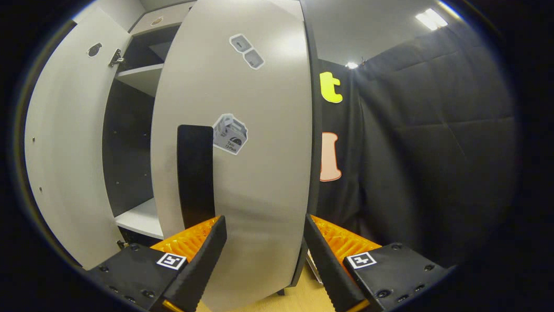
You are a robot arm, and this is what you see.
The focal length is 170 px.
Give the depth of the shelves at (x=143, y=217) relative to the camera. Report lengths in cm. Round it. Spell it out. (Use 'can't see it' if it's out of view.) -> thirty-five centimetres
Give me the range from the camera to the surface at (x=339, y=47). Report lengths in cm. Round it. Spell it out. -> one hundred twenty-five centimetres
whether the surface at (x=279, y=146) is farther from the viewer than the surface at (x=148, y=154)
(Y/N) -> N
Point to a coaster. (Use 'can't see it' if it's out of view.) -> can't see it
